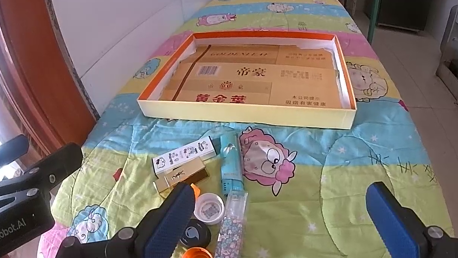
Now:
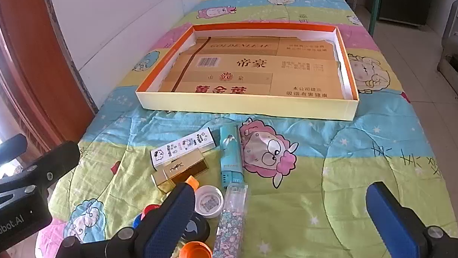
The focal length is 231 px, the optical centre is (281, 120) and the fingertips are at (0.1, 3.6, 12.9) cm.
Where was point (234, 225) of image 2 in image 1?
[234, 232]
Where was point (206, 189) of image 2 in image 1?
[207, 197]
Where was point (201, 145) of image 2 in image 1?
[202, 153]
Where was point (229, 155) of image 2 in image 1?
[229, 163]
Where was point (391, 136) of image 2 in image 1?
[388, 144]
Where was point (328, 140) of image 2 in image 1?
[326, 149]
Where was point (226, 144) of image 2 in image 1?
[227, 152]
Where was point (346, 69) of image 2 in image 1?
[344, 77]
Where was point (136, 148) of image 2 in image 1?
[137, 155]
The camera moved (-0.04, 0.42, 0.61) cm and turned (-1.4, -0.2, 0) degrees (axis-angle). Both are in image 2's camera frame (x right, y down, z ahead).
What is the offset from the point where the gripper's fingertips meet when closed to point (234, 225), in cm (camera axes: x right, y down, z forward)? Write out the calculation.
In image 1: (234, 232)
Lens distortion: too large to triangulate
Depth by eye ≈ 17.4 cm
Right of the camera ≈ -3.9 cm
Down from the camera ≈ 8.7 cm
From the fingertips = (right, down, depth) - fingertips = (-3.9, 8.7, 17.4) - (0.1, 3.6, 12.9) = (-4.0, 5.1, 4.5) cm
Is that point where the fingertips would close? no
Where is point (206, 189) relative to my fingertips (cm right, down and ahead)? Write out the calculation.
In image 1: (207, 197)
Lens distortion: small
Corrected for the turn = (207, 197) rotated by (1.4, 0.2, 0) degrees = (208, 191)
Disparity in x = 208 - 206 = 2 px, too small to triangulate
Depth by eye ≈ 20.4 cm
Right of the camera ≈ -7.1 cm
Down from the camera ≈ 6.6 cm
From the fingertips = (right, down, depth) - fingertips = (-7.1, 6.6, 20.4) - (0.1, 3.6, 12.9) = (-7.2, 3.0, 7.5) cm
Is that point where the fingertips would close? no
